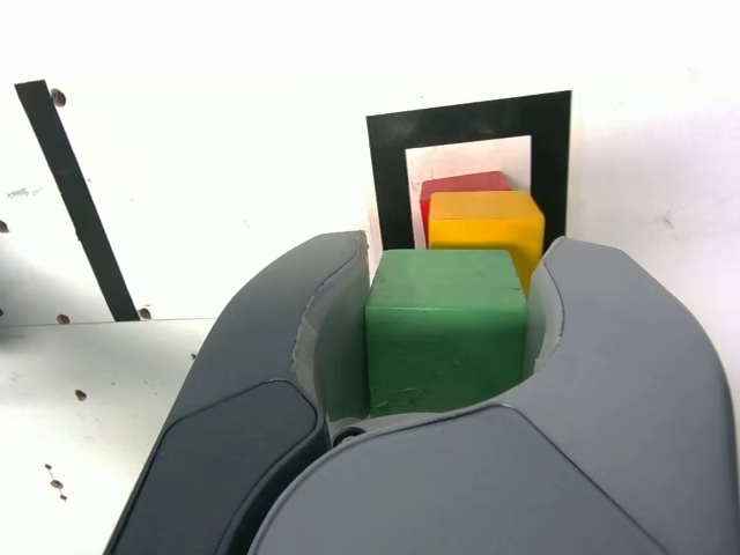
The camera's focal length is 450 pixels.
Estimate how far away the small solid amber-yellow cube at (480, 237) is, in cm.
15.4
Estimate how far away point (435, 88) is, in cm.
21.6
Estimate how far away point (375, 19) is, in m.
0.21
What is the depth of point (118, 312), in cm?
30.1
